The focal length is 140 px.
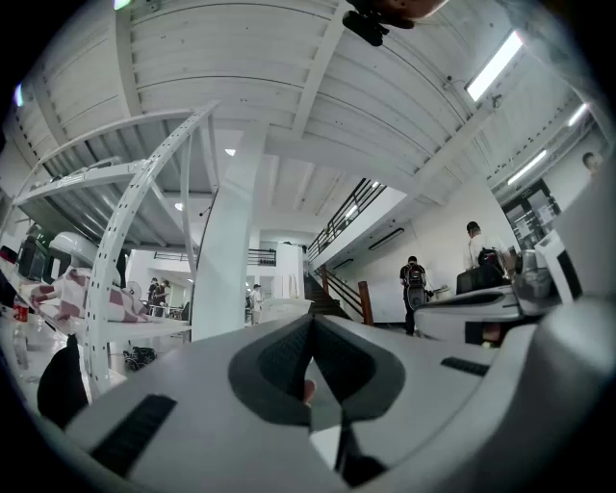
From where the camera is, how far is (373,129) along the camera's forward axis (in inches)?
53.94

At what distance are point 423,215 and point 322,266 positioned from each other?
11.315ft

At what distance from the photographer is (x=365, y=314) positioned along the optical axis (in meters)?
2.822

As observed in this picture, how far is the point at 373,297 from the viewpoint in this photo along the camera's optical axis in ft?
13.063

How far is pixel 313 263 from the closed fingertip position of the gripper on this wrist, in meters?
5.598

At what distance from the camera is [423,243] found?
9.261 feet

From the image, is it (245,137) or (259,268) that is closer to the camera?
(245,137)

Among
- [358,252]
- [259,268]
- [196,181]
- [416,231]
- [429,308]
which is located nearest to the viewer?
[429,308]

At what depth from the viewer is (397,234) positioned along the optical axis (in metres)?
3.112

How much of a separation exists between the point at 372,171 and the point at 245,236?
179.3 centimetres

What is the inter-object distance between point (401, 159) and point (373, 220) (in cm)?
134.2

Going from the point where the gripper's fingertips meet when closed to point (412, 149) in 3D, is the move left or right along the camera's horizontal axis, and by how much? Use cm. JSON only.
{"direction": "right", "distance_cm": 142.0}

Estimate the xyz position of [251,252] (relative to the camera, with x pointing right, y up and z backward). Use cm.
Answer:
(-239.9, -28.5, -567.6)

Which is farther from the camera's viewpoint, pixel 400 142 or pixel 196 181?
pixel 400 142

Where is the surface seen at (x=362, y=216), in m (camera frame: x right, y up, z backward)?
(1.181, 0.678, -3.180)

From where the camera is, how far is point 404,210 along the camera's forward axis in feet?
9.235

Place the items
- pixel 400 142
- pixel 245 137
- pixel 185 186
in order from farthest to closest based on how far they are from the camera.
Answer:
1. pixel 400 142
2. pixel 245 137
3. pixel 185 186

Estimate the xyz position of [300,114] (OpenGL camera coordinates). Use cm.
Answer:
(-9.5, 127.2, -111.7)

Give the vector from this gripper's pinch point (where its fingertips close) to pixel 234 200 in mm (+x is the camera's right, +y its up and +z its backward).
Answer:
(-449, 314, -656)

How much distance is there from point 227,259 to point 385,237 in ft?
11.480

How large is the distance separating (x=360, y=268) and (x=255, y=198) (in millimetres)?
4233

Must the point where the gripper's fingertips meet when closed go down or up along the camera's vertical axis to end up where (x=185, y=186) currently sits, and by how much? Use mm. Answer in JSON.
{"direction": "up", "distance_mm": 288}

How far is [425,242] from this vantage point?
2.765 metres

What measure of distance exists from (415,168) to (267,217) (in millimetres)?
5039

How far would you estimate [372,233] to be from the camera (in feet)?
11.736

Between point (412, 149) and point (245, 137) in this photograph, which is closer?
point (245, 137)

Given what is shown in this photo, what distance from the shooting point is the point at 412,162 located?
1.753 m
